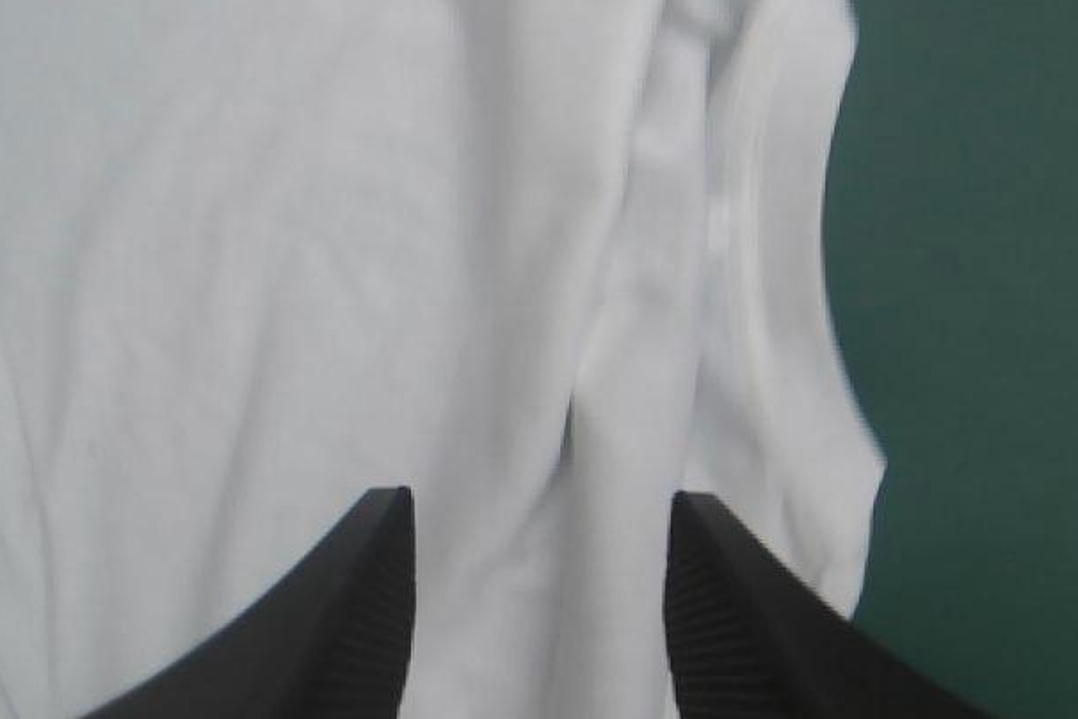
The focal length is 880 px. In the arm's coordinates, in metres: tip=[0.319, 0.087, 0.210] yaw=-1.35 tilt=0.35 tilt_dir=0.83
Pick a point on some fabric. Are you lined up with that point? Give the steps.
Fabric: at (447, 216)
Going straight down, the gripper lands at: (627, 404)
Gap right in the picture ≈ -0.054 m
Gap up in the picture ≈ 0.052 m
Picture right, in the arm's axes = (cos(yaw), sin(yaw)) = (cos(-1.35), sin(-1.35)) = (0.219, -0.976)
Picture up, in the arm's axes = (-sin(yaw), cos(yaw)) = (0.976, 0.219)
Move = gap right × picture right + gap up × picture up = -0.054 × (0.219, -0.976) + 0.052 × (0.976, 0.219) = (0.039, 0.064) m
Target = tip + move = (0.319, 0.087) + (0.039, 0.064) = (0.358, 0.151) m
Length of the move = √(0.039² + 0.064²) = 0.075 m
Lined up (within 0.02 m)? 0.075 ≥ 0.02, so no
